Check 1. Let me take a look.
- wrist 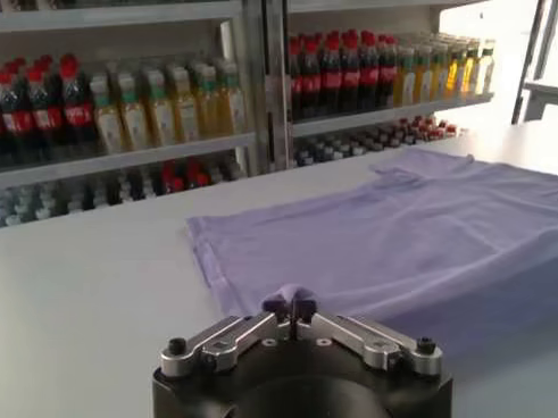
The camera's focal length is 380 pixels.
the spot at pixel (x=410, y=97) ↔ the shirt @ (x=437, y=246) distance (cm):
104
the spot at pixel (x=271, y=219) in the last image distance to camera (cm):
51
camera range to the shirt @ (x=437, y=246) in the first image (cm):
43
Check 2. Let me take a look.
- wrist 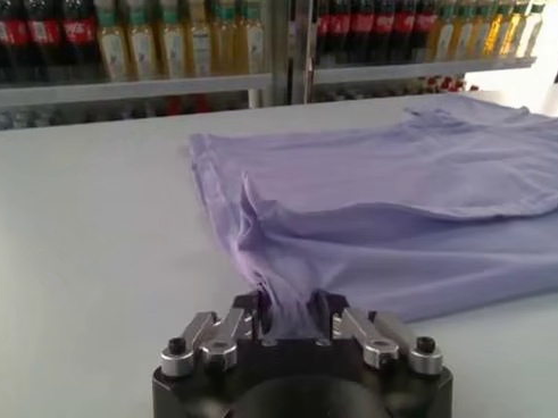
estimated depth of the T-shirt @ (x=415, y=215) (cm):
30
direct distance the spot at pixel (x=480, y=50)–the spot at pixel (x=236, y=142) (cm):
118
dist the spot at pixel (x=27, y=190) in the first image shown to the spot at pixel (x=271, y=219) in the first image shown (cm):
98
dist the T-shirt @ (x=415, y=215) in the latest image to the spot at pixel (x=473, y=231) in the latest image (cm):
5
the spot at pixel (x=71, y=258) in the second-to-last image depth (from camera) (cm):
44
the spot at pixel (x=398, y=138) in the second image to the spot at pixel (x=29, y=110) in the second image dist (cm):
106
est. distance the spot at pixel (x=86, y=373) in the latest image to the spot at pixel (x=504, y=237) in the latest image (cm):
30
